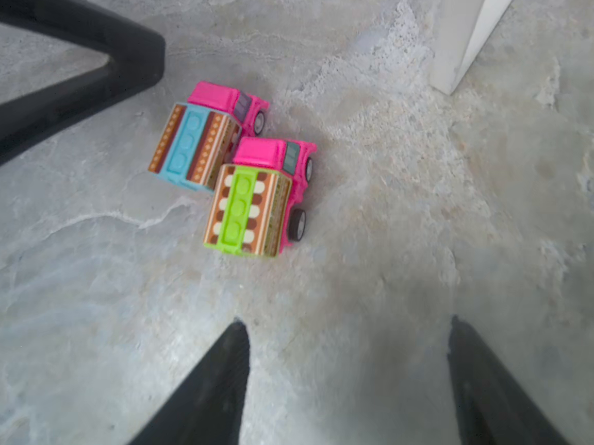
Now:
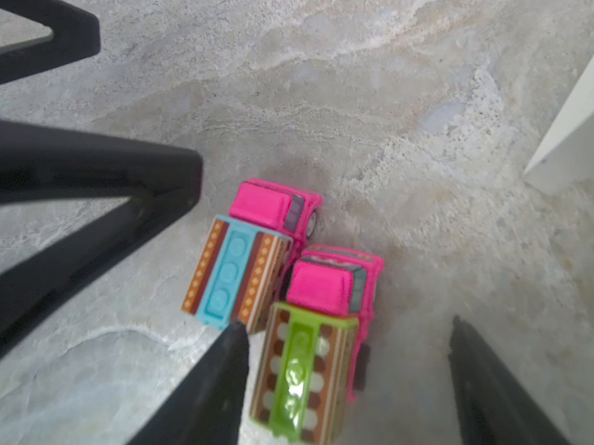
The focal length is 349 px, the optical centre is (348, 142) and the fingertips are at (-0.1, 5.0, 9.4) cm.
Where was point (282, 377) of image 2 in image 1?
[228, 211]
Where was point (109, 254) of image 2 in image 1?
[90, 100]
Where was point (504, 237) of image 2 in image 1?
[413, 129]
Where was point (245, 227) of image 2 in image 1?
[200, 109]
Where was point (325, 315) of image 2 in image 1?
[262, 167]
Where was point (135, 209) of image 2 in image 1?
[111, 68]
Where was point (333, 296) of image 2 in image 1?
[269, 155]
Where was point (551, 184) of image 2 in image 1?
[447, 83]
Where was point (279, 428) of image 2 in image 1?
[225, 247]
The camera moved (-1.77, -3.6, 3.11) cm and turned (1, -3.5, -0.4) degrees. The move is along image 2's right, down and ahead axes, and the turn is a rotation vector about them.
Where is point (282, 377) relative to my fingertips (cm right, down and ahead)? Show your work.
Match in image 1: (228, 211)
Lens distortion: small
Corrected for the turn = (228, 211) rotated by (-1, 3.5, 0.4) degrees = (251, 215)
Shift in y = 215 - 377 = -162 px
Pixels from centre = 215 - 142 = 73 px
Depth = (focal length * move down - pixels from centre * move ahead) / shift = (349 * (-3.6) - 73 * 3.11) / (-162) = (-1256.4 - 227.03) / (-162) = -1483.43 / (-162) = 9.2 cm
Right of the camera: about -1.7 cm
Down from the camera: about 5.8 cm
Offset = (right, down, depth) - fingertips = (-1.7, 5.8, 9.2) - (-0.1, 5.0, 9.4) = (-1.6, 0.8, -0.2) cm
Between the fingers? yes
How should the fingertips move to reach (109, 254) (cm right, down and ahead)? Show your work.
Match in image 1: (90, 100)
Lens distortion: small
Corrected for the turn = (90, 100) rotated by (-1, 3.5, 0.4) degrees = (122, 106)
Shift in y = 106 - 254 = -148 px
Pixels from centre = 106 - 142 = -36 px
Depth = (focal length * move down - pixels from centre * move ahead) / shift = (349 * (-3.6) - (-36) * 3.11) / (-148) = (-1256.4 - (-111.96)) / (-148) = -1144.44 / (-148) = 7.7 cm
Right of the camera: about -5.3 cm
Down from the camera: about 2.3 cm
Offset = (right, down, depth) - fingertips = (-5.3, 2.3, 7.7) - (-0.1, 5.0, 9.4) = (-5.2, -2.7, -1.7) cm
Between the fingers? no
